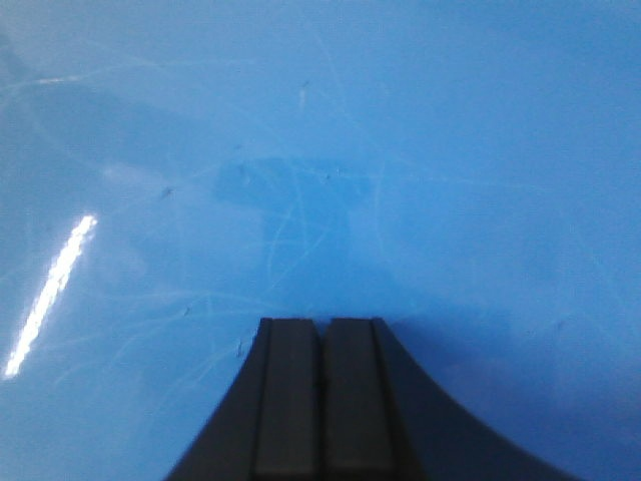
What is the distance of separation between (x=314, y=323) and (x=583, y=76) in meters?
0.089

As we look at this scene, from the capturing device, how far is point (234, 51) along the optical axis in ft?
0.403

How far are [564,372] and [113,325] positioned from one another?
0.110m

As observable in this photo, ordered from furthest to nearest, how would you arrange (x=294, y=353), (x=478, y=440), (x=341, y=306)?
(x=341, y=306)
(x=294, y=353)
(x=478, y=440)

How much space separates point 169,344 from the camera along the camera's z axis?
0.122 metres

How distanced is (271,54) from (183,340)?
0.239ft

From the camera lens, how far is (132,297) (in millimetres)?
122

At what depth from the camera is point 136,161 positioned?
0.403ft

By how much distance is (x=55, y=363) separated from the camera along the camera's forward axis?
12.2 cm

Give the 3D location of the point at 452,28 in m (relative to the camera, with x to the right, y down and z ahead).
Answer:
(0.032, -0.048, 0.122)

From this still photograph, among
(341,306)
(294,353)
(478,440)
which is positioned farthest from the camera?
(341,306)

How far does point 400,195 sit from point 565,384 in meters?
0.060

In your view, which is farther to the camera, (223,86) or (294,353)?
(223,86)

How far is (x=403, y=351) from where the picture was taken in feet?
0.320

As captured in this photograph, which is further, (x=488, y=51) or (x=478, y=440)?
(x=488, y=51)

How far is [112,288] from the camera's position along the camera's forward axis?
0.401 ft

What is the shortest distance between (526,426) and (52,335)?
116 millimetres

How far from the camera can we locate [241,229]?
12.2 cm

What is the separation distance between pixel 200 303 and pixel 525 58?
0.099m

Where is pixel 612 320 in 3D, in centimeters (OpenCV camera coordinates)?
(7.1, 2.3, 12.2)

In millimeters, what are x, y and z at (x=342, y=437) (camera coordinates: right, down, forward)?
(3, 32, 75)

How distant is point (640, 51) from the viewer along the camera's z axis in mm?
125
